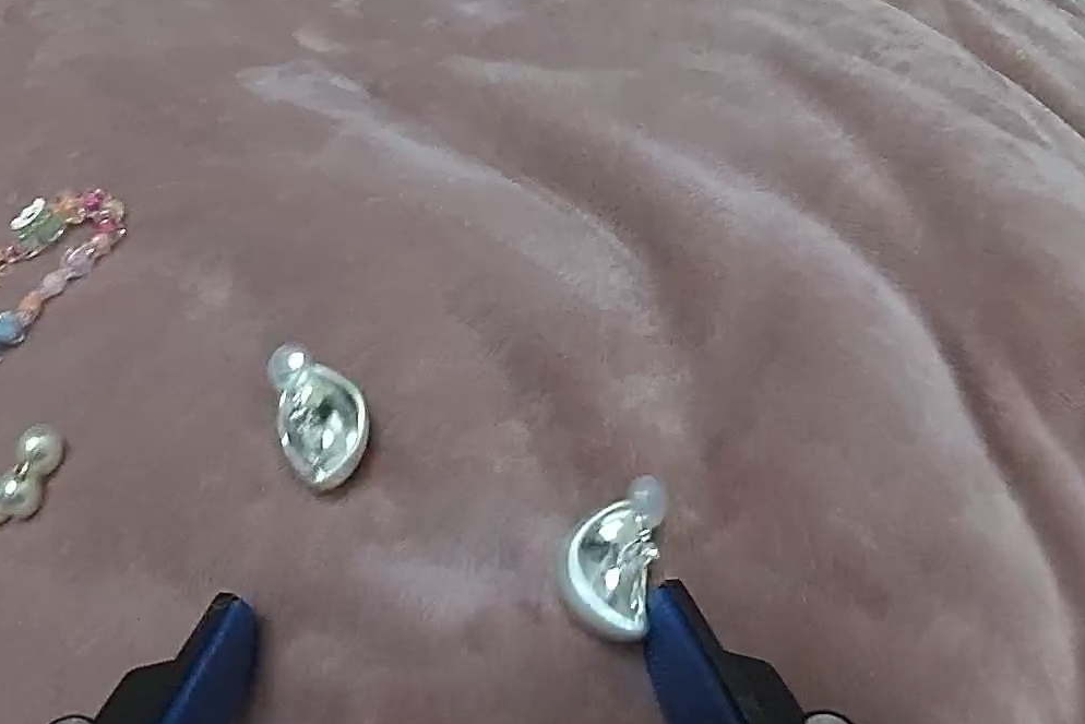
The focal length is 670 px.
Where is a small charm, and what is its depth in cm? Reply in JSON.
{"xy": [605, 560], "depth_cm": 11.1}
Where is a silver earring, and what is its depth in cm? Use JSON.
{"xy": [320, 412], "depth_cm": 13.3}
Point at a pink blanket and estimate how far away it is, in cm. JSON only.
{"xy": [775, 200], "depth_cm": 14.5}
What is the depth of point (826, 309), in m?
0.127
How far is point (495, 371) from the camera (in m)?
0.137
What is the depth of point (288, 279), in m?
0.163
